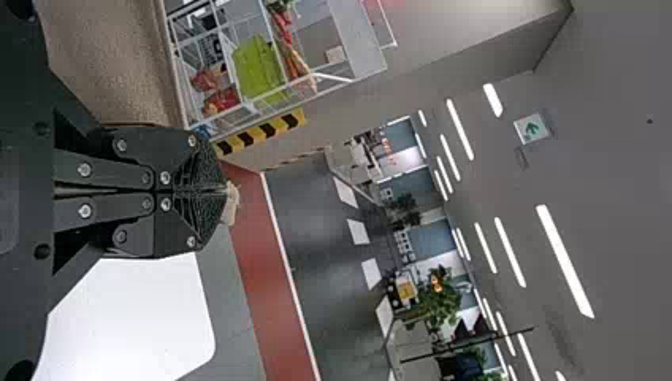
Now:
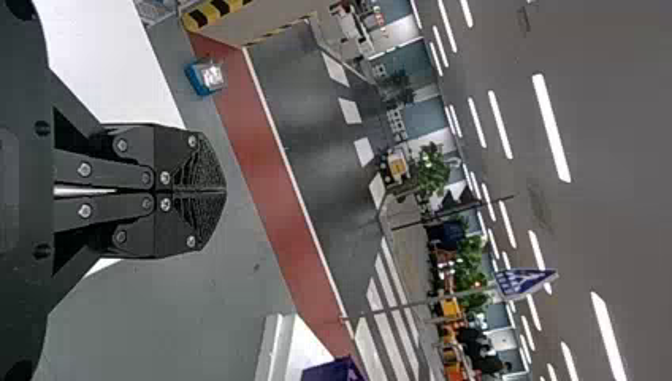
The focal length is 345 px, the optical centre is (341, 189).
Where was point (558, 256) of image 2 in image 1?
out of view
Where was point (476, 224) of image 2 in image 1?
[494, 359]
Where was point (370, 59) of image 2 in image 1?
[378, 183]
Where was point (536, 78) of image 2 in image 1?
[540, 208]
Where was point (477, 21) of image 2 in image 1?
[478, 155]
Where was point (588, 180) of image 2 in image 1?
[613, 316]
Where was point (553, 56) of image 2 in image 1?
[554, 190]
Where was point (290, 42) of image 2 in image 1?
[305, 168]
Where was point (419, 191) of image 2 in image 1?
[429, 317]
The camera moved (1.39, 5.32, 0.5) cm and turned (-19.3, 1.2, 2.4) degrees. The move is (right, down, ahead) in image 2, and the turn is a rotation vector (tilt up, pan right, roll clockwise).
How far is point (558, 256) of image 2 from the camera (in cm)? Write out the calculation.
Match in image 1: out of view, so can't triangulate
Estimated depth ≈ 521.6 cm
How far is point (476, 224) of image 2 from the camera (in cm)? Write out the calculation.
Match in image 1: (494, 359)
Lens distortion: small
With the camera's turn undone = (494, 359) rotated by (19.3, -1.2, -2.4) degrees = (476, 225)
Disparity in y = 225 - 224 = 1 px, too small to triangulate
Estimated depth ≈ 1135.3 cm
